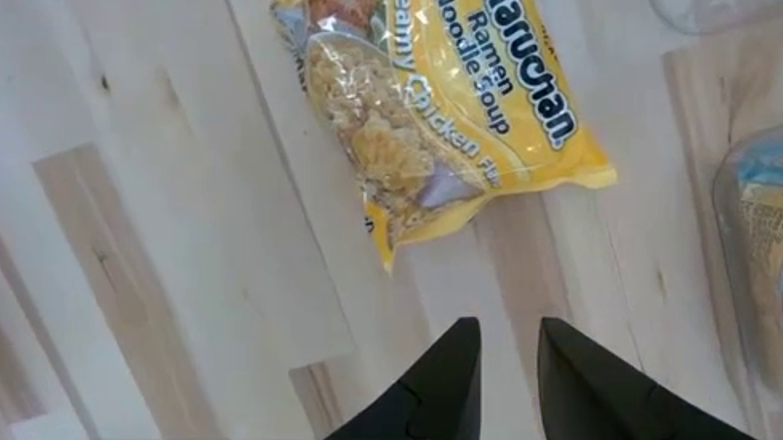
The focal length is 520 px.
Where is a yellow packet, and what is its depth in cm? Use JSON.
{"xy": [431, 74], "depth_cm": 23.1}
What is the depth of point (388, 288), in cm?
28.9
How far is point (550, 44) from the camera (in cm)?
23.9
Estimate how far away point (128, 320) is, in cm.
29.5
